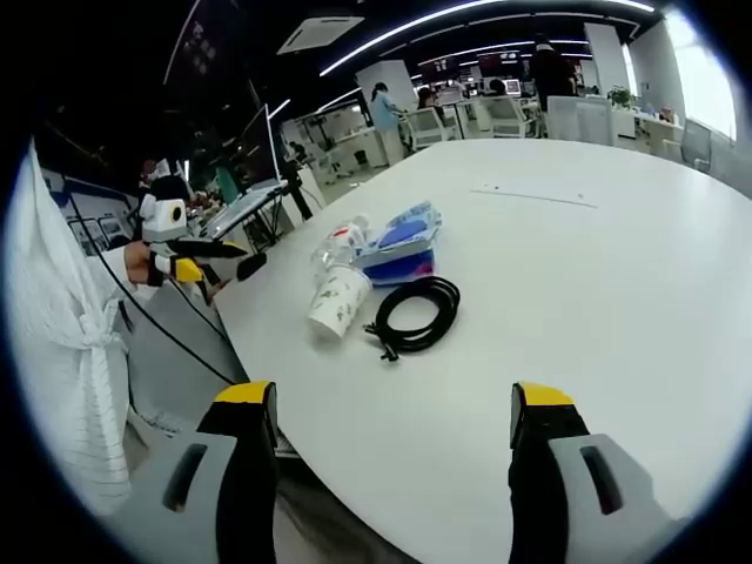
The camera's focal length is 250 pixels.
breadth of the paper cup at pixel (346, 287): 53 mm
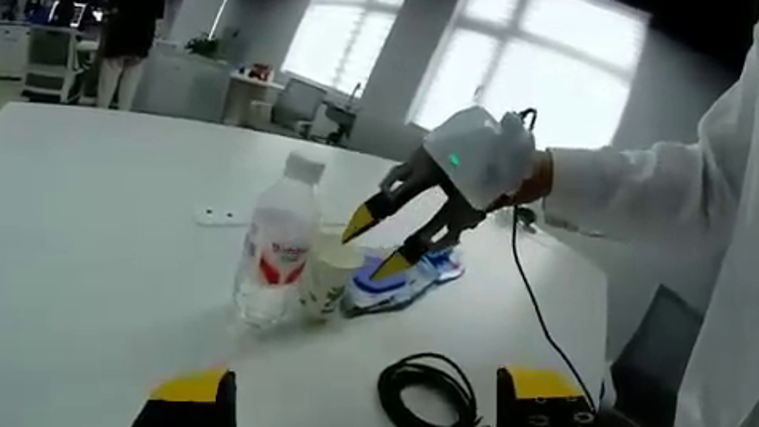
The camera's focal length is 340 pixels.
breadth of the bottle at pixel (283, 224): 55 mm
